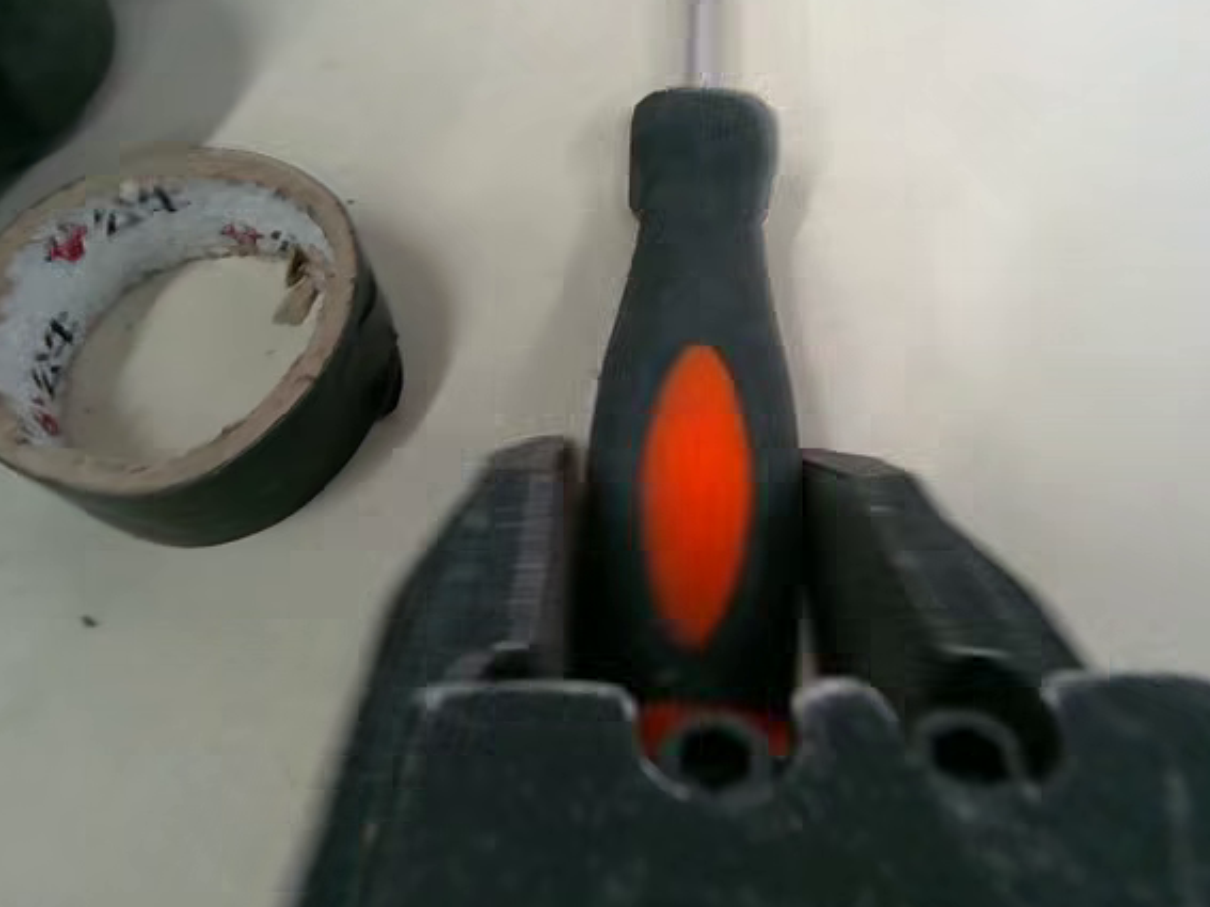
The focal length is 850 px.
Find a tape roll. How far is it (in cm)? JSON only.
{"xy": [103, 235], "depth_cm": 11.1}
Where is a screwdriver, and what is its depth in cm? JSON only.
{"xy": [686, 617], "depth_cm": 8.5}
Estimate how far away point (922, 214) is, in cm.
12.2
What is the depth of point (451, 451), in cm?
11.0
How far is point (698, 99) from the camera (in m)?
0.12
